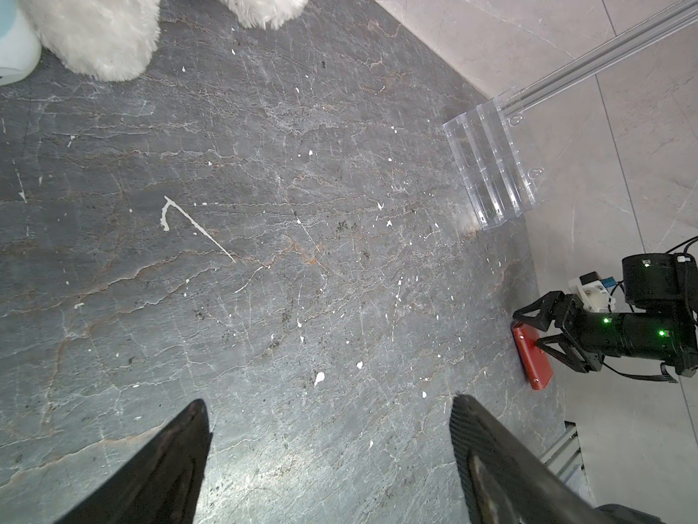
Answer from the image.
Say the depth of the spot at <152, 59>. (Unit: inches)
Depth: 8.7 inches.
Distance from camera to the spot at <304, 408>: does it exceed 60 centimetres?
Nope
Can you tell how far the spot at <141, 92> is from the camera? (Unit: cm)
The camera is 21.3 centimetres from the spot at <141, 92>.
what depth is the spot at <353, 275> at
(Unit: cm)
Looks like 32.7 centimetres.
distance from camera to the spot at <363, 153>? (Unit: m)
Its depth is about 0.373 metres.
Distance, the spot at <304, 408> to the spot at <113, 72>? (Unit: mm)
My estimate is 277 millimetres.
